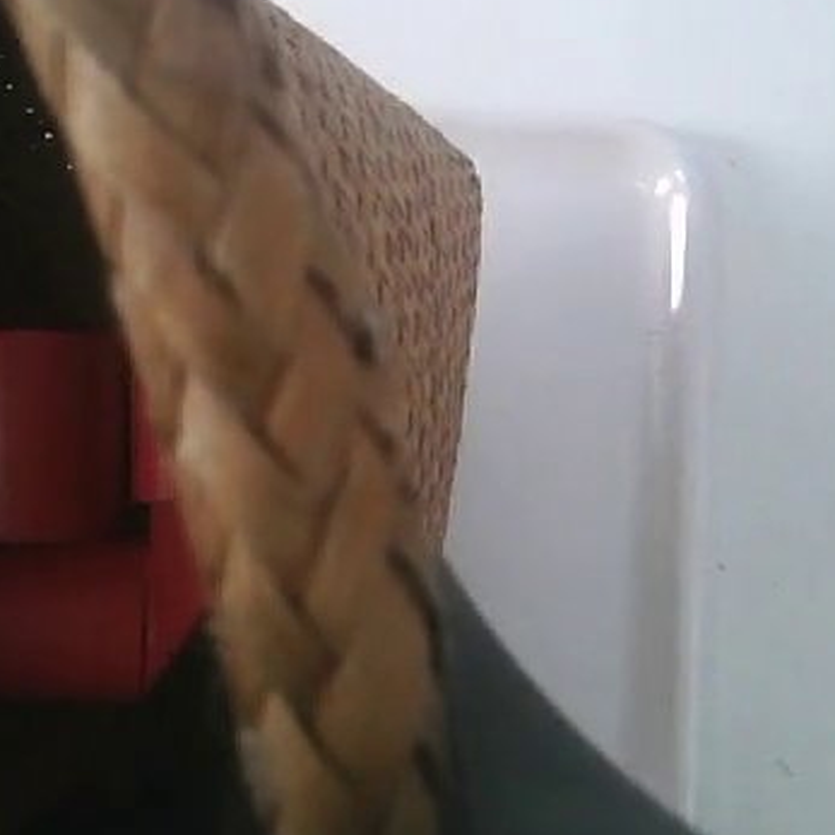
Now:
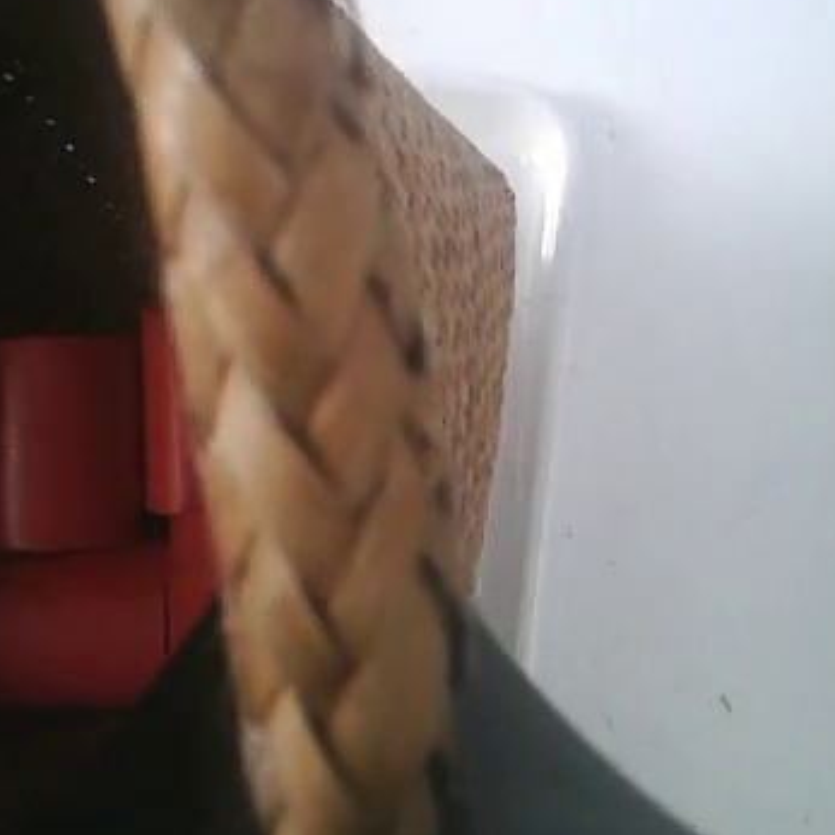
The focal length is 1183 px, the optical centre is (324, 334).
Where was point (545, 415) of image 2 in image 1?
[687, 446]
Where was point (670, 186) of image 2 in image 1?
[798, 209]
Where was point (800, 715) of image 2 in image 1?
out of view
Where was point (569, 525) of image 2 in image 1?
[722, 559]
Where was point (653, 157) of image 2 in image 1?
[778, 182]
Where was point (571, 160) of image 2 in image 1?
[693, 190]
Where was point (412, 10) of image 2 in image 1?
[521, 58]
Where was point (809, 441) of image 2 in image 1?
out of view
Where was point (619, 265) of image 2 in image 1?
[752, 291]
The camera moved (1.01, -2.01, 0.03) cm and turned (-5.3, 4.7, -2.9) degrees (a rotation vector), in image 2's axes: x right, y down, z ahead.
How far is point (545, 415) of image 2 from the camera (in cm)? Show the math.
In image 1: (687, 446)
Lens distortion: small
With the camera's turn undone = (687, 446) rotated by (5.3, -4.7, 2.9) degrees = (578, 350)
Parallax in y = 350 - 415 = -65 px
Pixels from centre = 350 - 334 = 16 px
Depth = (focal length * move down - pixels from centre * move ahead) / parallax = (1183 * (-2.01) - 16 * 0.03) / (-65) = (-2377.83 - 0.48) / (-65) = -2378.31 / (-65) = 36.6 cm
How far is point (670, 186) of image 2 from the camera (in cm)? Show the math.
In image 1: (798, 209)
Lens distortion: small
With the camera's turn undone = (798, 209) rotated by (5.3, -4.7, 2.9) degrees = (702, 124)
Parallax in y = 124 - 186 = -62 px
Pixels from centre = 124 - 334 = -210 px
Depth = (focal length * move down - pixels from centre * move ahead) / parallax = (1183 * (-2.01) - (-210) * 0.03) / (-62) = (-2377.83 - (-6.3)) / (-62) = -2371.53 / (-62) = 38.3 cm
